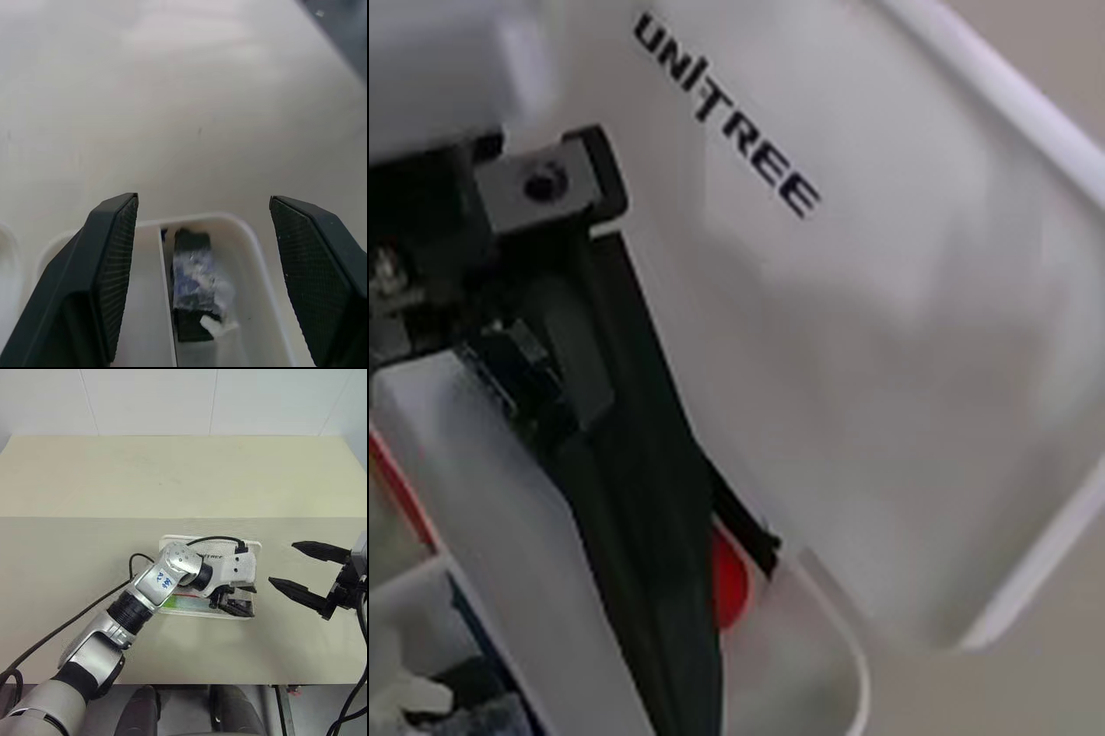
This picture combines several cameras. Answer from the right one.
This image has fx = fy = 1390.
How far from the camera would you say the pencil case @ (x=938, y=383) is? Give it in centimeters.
20.1 cm
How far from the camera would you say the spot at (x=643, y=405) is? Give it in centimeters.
17.9 cm
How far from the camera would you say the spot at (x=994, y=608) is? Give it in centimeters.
20.2 cm
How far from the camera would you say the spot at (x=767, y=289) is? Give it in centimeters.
22.6 cm
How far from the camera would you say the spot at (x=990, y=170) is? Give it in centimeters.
18.2 cm
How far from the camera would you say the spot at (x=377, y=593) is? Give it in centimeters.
24.5 cm
